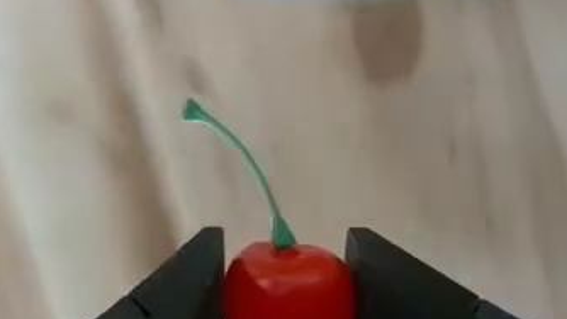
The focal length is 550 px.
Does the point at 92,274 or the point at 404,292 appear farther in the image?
the point at 92,274

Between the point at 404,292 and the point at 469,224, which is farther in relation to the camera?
the point at 469,224

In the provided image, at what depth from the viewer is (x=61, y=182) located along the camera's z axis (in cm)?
14.0

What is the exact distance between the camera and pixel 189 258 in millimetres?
87

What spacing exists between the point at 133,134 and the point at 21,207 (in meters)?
0.037

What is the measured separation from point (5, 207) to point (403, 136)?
105 mm

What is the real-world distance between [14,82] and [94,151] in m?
0.027

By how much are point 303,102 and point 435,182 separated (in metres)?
0.038

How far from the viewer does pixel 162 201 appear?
0.462ft

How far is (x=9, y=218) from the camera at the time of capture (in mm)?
142

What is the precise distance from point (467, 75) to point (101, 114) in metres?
0.091

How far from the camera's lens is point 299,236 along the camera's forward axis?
5.58 inches

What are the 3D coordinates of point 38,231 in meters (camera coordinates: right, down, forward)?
(-0.066, 0.019, 0.143)

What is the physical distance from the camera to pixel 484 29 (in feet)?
0.436

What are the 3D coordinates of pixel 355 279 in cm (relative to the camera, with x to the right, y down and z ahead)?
(1.2, 2.1, 9.8)

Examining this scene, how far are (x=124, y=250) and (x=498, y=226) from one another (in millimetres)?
96

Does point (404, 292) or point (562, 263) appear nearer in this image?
point (404, 292)

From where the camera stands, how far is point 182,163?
13.9 cm

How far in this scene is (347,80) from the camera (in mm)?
135

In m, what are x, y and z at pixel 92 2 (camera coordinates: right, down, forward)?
(-0.048, -0.039, 0.133)

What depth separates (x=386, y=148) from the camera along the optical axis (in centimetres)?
13.8
